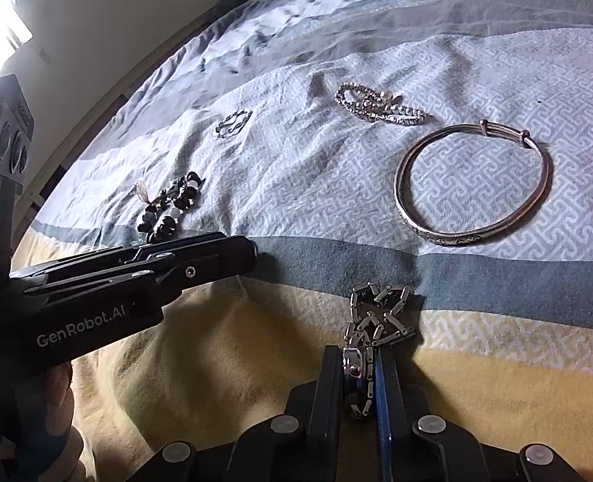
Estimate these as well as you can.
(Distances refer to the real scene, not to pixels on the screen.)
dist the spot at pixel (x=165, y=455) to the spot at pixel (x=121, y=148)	61.3 centimeters
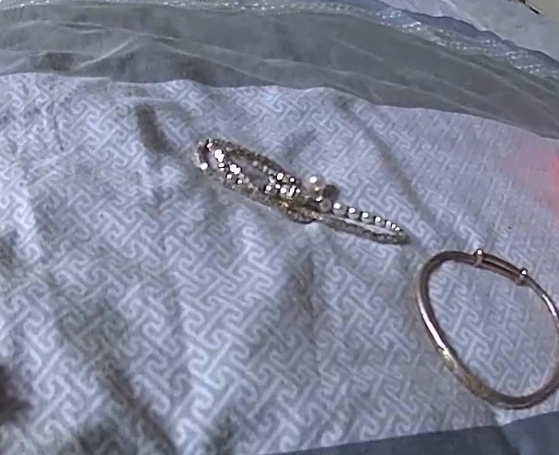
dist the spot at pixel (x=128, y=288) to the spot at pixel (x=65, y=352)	3.0 centimeters
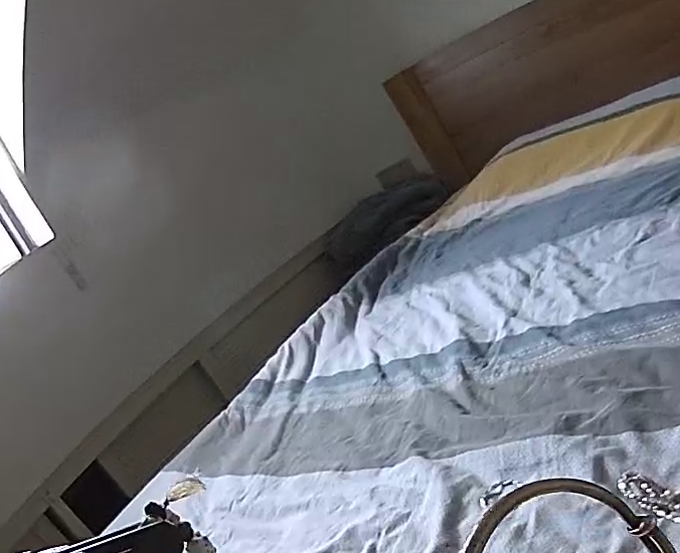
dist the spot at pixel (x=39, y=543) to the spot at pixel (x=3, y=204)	101.7 centimeters
